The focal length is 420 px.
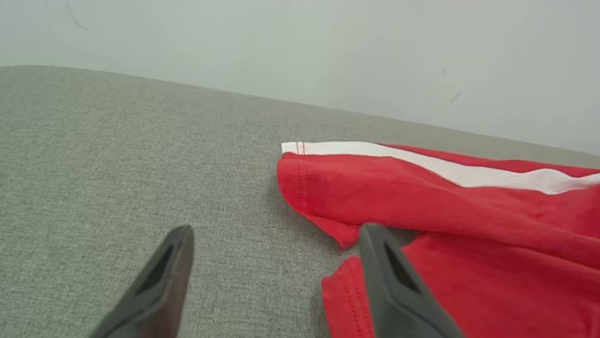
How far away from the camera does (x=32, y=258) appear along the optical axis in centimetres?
19.2

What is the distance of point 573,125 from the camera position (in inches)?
26.79

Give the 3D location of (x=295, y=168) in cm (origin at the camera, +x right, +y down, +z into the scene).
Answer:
(-0.4, 0.0, 24.7)

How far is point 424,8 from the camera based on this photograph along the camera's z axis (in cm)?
59.8

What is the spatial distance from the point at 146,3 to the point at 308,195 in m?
0.448

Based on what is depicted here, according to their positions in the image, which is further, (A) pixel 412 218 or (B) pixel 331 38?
(B) pixel 331 38

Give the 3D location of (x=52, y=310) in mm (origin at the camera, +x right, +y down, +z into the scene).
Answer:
(-113, 63, 172)

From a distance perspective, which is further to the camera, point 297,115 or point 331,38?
point 331,38

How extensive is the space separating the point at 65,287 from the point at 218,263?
0.246 ft

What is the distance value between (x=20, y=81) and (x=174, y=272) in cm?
39.3

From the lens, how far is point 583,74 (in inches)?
25.51

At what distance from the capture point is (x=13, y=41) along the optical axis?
565 mm

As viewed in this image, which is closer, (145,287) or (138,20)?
(145,287)

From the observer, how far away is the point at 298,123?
0.390 m

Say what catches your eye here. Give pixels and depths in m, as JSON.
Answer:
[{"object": "garment", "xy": [537, 287], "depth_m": 0.230}]

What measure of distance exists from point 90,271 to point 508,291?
22.0 centimetres

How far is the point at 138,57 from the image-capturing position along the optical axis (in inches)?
23.26

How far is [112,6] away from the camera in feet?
1.840
